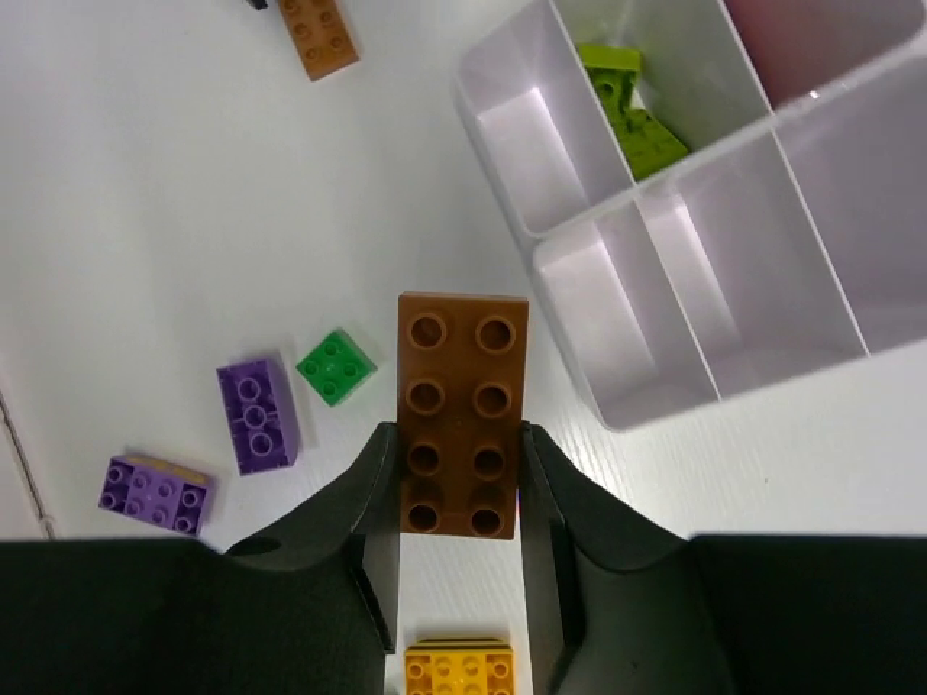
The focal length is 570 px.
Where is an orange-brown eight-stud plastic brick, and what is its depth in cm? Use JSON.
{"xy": [461, 343], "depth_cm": 13.4}
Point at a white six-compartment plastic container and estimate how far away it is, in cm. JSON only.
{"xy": [761, 264], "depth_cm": 26.3}
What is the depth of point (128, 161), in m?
0.34
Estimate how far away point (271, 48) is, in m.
0.34
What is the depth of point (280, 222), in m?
0.34
